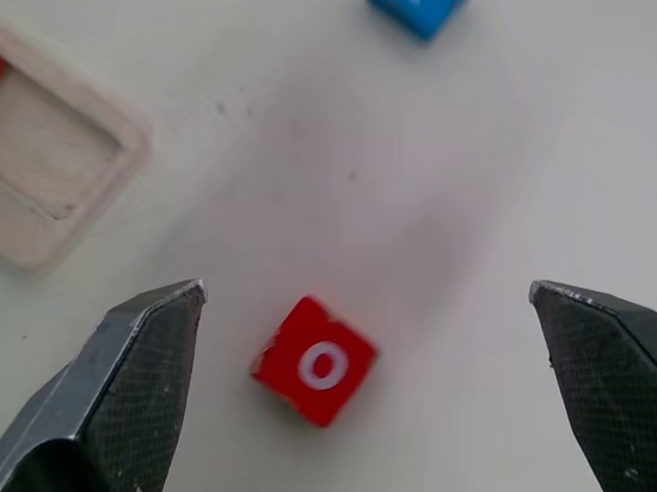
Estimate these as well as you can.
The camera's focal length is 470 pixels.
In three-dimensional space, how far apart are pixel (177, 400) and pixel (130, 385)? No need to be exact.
~19 mm.
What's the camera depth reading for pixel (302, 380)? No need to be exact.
~149 mm.
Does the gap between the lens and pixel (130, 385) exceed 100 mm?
No.
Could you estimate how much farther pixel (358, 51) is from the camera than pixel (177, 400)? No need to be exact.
~97 mm.
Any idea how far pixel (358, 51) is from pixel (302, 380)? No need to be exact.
~123 mm.
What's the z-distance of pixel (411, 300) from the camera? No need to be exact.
~166 mm.
